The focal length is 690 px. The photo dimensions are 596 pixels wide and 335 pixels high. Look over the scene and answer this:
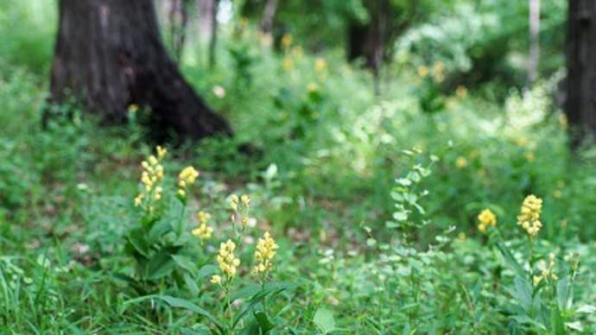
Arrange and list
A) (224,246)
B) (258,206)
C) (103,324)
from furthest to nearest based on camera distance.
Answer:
(258,206) → (103,324) → (224,246)

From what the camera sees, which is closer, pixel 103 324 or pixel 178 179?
pixel 103 324

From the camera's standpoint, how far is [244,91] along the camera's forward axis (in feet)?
23.2

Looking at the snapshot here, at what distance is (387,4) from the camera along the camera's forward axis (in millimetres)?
7871

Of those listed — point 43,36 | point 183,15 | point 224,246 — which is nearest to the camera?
point 224,246

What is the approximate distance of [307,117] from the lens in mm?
5730

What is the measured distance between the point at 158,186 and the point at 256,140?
2.61 metres

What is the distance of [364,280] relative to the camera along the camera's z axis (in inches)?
122

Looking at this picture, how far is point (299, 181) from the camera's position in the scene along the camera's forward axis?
4.89 meters

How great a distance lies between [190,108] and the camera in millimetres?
5402

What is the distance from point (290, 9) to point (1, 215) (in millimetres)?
9783

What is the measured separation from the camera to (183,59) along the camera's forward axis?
8352 millimetres

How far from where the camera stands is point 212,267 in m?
2.32

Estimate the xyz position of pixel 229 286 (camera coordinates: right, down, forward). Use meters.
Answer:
(-0.21, 0.36, 2.10)

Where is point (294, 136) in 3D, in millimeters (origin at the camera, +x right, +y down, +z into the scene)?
(-32, -254, 5664)

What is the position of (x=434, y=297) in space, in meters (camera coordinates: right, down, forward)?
(0.60, 0.57, 3.00)

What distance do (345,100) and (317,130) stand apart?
2.16 metres

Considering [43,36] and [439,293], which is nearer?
[439,293]

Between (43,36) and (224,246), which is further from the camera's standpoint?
(43,36)

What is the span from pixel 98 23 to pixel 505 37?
480 inches

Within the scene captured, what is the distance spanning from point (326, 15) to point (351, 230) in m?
8.97

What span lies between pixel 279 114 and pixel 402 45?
8636 millimetres

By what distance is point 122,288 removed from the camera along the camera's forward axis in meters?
2.91
